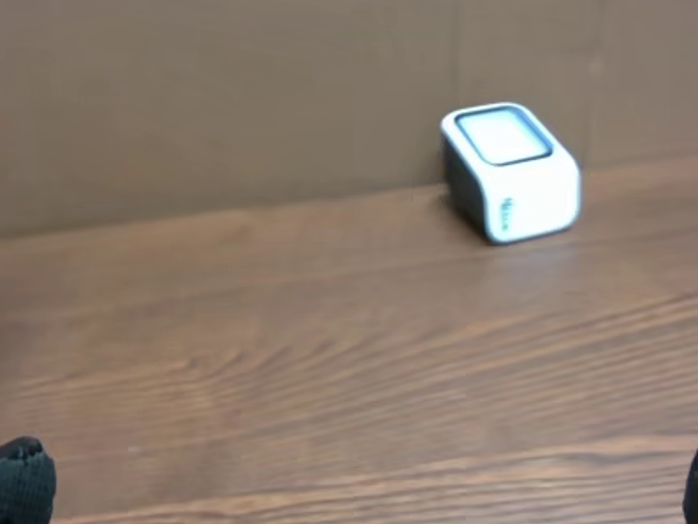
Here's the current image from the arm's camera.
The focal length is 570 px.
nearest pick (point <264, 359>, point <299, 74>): Point <264, 359>.
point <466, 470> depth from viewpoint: 29.9 centimeters.
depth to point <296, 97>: 58.5 centimeters.
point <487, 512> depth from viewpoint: 27.6 centimeters.
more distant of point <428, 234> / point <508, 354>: Point <428, 234>.
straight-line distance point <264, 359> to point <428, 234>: 21.0 centimeters.
